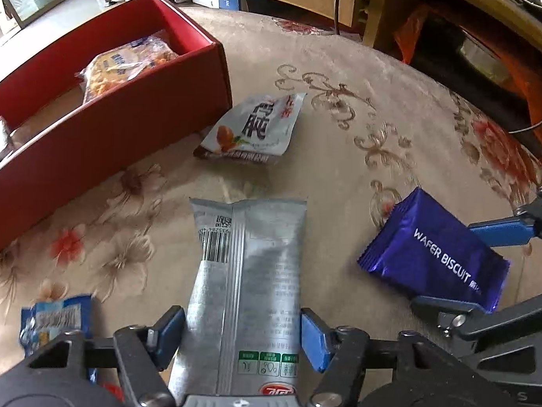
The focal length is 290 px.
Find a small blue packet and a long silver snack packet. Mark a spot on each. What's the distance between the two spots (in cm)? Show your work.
Small blue packet: pixel (57, 322), depth ≈ 15.7 cm
Long silver snack packet: pixel (250, 255), depth ≈ 15.0 cm
Gap in the image plane ≈ 13.0 cm
Depth gap = 15.7 − 15.0 = 0.7 cm
Total distance = √(gap in the image plane² + depth gap²) = √(13.0² + 0.7²) = 13.0 cm
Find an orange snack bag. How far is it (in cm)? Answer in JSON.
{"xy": [128, 66], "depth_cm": 19.4}
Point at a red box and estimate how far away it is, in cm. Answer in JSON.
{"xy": [81, 137], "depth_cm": 15.9}
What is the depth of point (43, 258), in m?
0.187
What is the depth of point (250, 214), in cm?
15.8
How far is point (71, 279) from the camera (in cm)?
17.9
